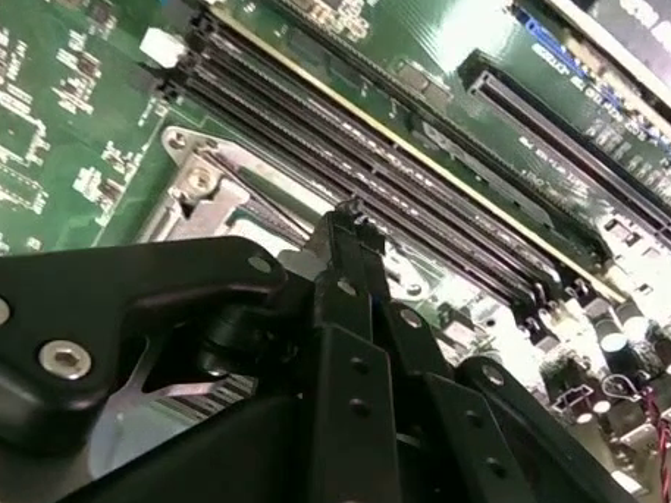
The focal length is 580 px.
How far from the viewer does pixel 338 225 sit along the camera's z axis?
0.491 feet

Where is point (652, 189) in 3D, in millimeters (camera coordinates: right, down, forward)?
(96, -19, 182)

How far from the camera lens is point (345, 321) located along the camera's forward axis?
0.11 metres

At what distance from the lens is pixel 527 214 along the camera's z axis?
162mm

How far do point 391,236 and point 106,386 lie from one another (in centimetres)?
13.6

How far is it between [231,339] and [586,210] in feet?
0.43

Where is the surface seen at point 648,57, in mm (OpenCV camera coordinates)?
(48, -30, 93)

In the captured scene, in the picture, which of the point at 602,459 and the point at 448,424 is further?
the point at 602,459

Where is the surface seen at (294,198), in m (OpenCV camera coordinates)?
(-0.013, -0.017, 0.187)

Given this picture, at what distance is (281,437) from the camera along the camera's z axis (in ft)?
0.26

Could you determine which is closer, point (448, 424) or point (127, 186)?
point (448, 424)

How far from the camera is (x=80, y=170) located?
18.6 cm

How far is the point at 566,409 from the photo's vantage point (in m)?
0.23

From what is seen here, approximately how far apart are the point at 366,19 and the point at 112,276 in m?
0.10

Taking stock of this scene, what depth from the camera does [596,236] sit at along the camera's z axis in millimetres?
187

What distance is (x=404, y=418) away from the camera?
0.336ft

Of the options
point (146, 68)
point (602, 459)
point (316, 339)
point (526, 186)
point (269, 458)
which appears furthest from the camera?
point (602, 459)

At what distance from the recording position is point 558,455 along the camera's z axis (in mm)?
102

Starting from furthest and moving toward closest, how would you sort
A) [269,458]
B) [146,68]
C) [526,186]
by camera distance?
[526,186], [146,68], [269,458]

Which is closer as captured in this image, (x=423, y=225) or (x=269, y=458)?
(x=269, y=458)

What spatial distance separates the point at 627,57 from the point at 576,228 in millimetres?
95

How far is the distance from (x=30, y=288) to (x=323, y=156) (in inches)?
4.53
